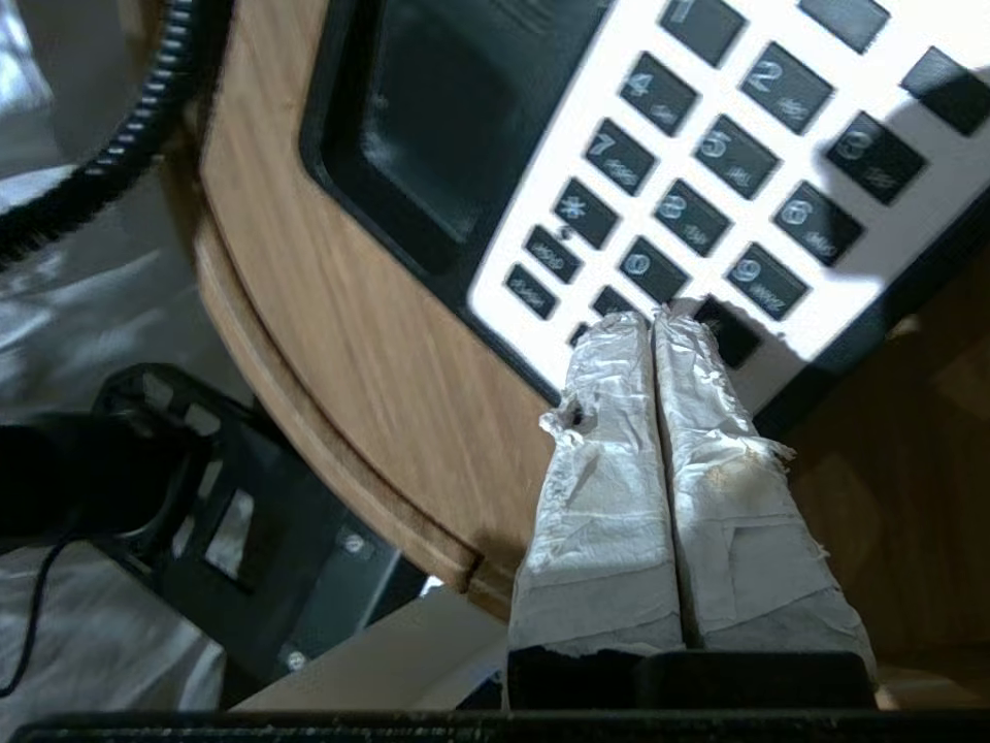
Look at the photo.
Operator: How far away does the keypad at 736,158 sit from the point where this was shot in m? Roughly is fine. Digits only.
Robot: 0.12
